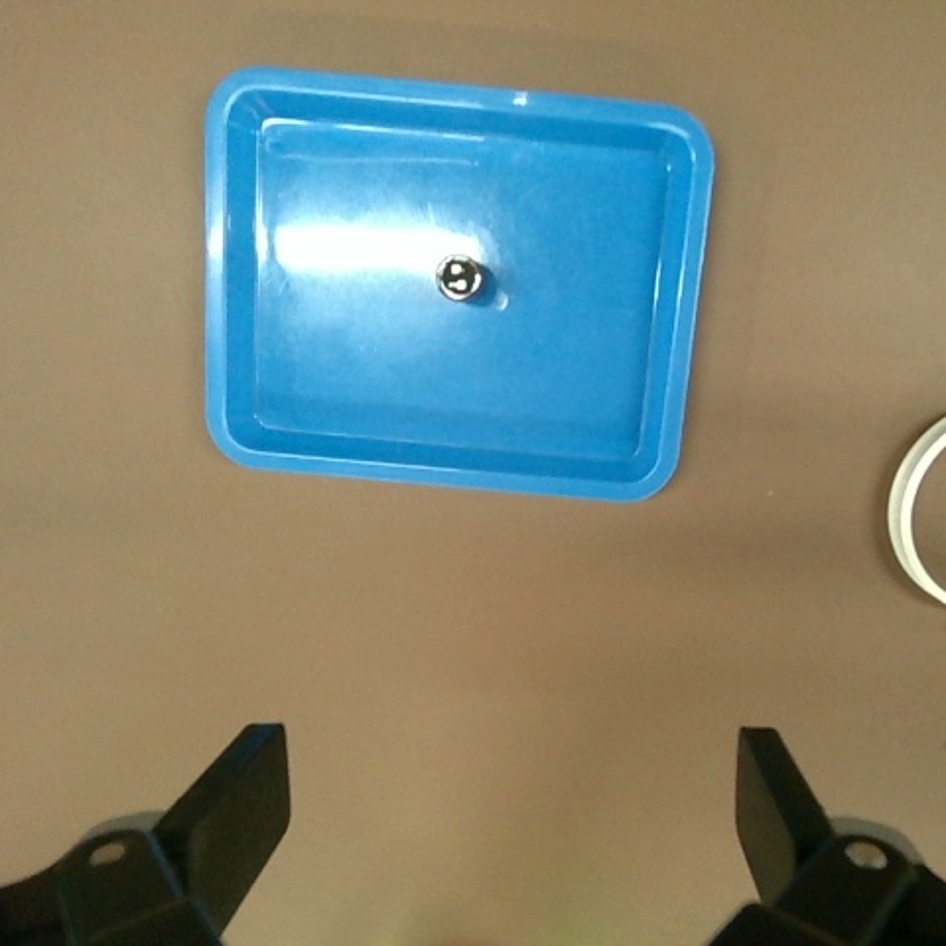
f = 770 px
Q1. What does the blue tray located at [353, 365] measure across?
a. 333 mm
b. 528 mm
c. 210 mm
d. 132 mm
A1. a

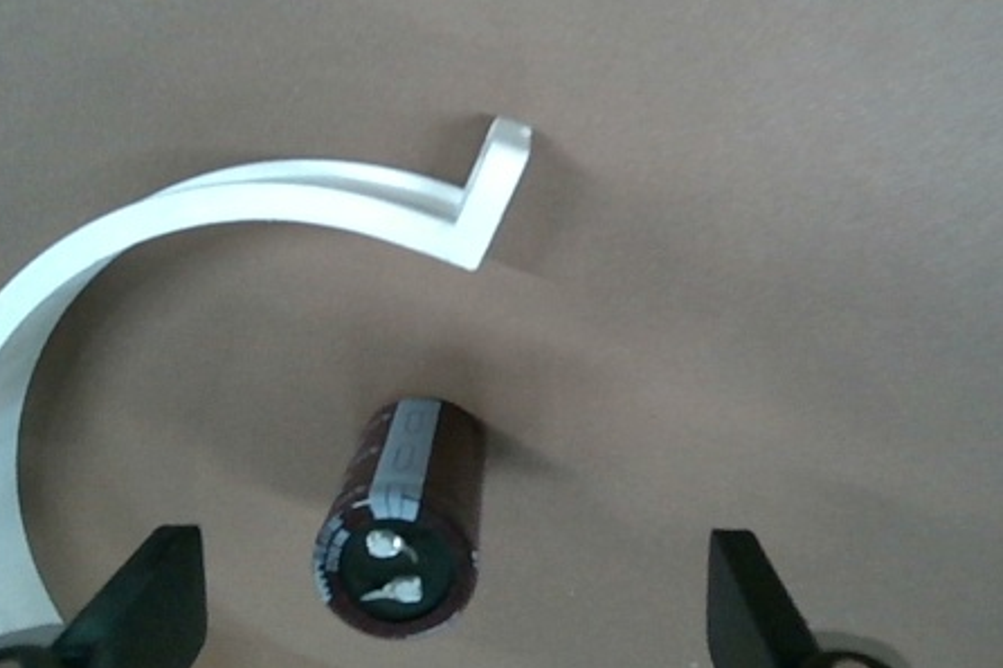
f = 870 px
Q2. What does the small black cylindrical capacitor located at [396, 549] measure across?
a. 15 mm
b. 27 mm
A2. b

